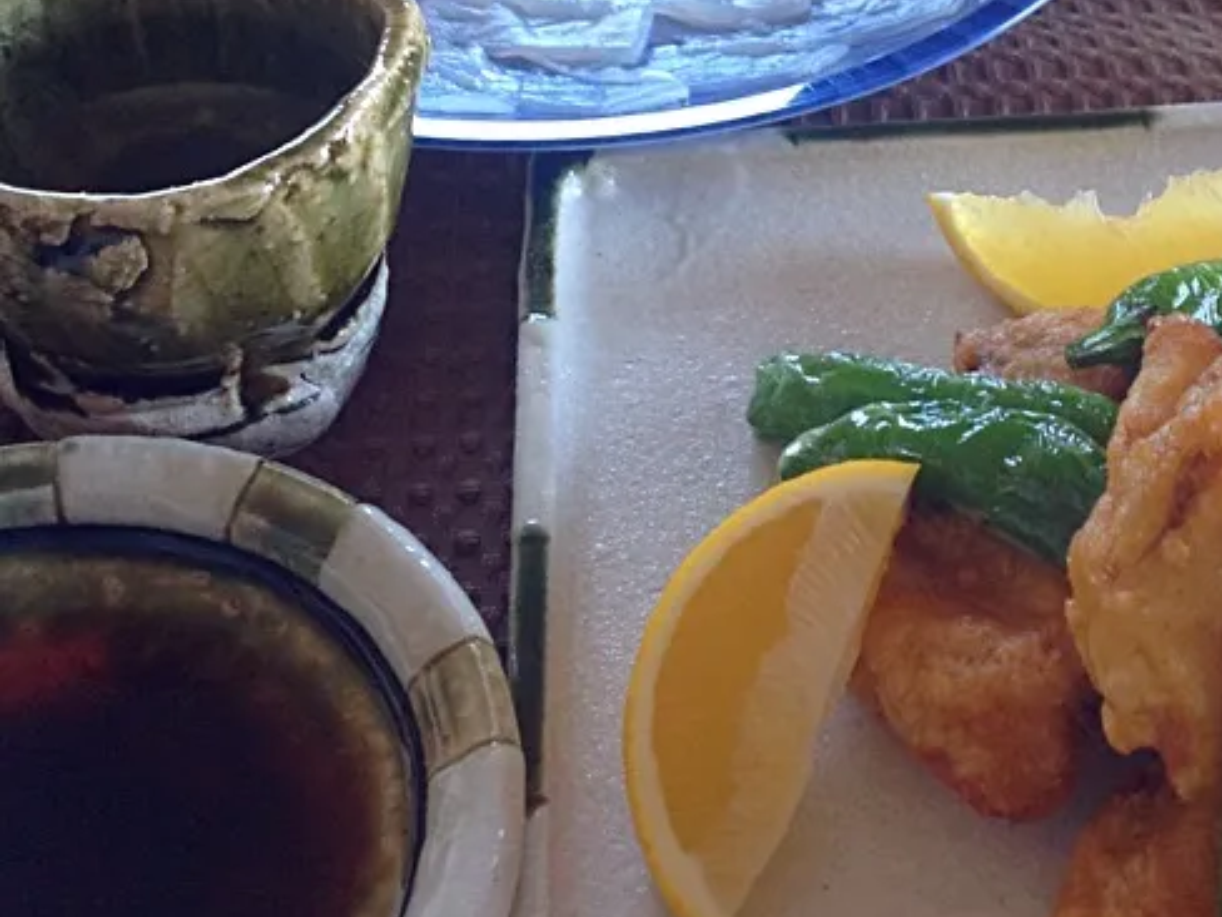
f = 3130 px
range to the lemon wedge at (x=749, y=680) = 35.6 centimeters
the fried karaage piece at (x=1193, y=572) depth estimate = 33.7 centimeters
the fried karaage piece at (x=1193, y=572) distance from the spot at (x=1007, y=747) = 3.3 centimeters
